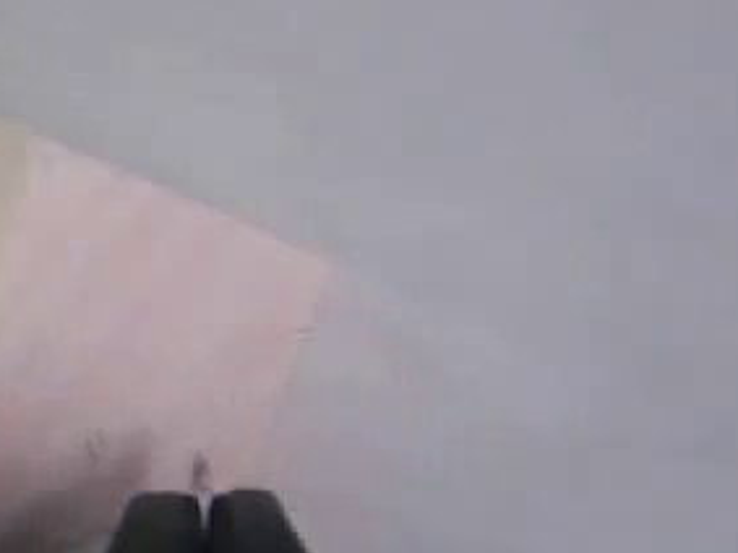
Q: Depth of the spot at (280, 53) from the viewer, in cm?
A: 18.4 cm
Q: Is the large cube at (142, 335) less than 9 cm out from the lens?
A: No
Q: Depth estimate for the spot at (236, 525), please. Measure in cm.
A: 10.7 cm
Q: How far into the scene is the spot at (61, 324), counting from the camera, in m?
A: 0.112 m
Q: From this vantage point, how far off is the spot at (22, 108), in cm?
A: 19.4 cm
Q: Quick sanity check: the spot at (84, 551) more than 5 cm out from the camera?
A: Yes
